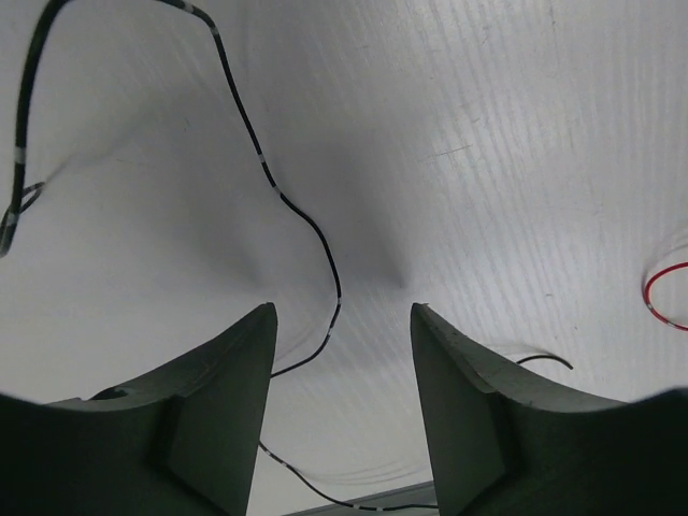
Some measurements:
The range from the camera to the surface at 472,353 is 9.8 centimeters.
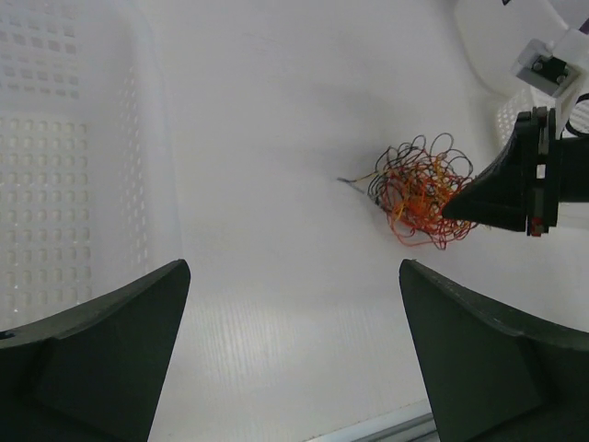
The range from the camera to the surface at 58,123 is 30.5 centimeters.
